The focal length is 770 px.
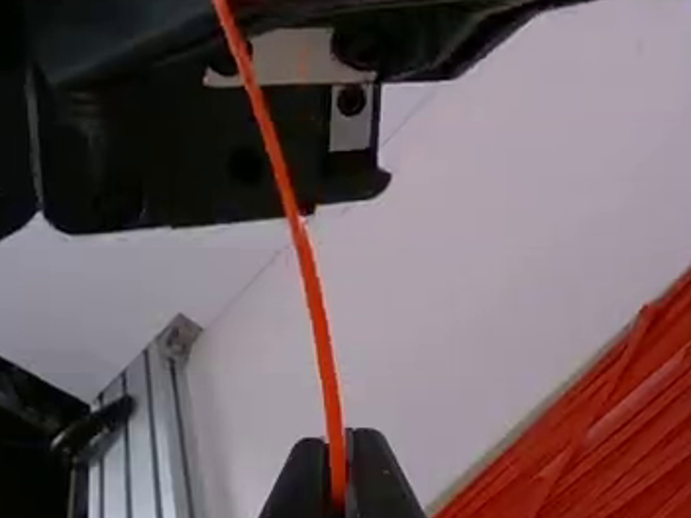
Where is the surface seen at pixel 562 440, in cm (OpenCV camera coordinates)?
(13.4, 11.2, 48.8)

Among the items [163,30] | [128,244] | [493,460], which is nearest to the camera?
[163,30]

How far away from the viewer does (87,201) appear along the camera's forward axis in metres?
0.116

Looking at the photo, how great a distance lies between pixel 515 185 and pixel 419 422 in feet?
0.713

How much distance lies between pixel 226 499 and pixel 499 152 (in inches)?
15.59

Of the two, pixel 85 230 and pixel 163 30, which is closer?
pixel 163 30

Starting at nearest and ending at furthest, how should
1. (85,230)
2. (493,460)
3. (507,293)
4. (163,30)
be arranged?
1. (163,30)
2. (85,230)
3. (493,460)
4. (507,293)

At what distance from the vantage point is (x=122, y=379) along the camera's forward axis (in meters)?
0.892

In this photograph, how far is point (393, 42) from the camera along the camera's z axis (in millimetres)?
112

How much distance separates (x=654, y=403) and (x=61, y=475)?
7.226 feet

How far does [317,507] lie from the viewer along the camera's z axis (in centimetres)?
7.5

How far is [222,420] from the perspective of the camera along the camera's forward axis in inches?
30.29

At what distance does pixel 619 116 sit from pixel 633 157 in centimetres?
5.1

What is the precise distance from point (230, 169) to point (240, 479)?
0.614m

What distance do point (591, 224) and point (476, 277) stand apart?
104 mm

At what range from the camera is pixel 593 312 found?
531mm

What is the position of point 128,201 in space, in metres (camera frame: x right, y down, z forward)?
(-0.034, -0.009, 0.119)

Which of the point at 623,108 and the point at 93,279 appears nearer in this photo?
the point at 623,108

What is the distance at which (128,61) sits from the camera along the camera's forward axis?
3.43 inches

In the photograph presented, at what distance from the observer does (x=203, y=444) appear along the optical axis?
0.773 m

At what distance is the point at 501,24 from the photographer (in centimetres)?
9.0

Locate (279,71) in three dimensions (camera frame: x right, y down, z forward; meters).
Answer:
(-0.010, -0.029, 0.117)

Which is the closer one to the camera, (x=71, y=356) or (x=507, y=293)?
(x=507, y=293)
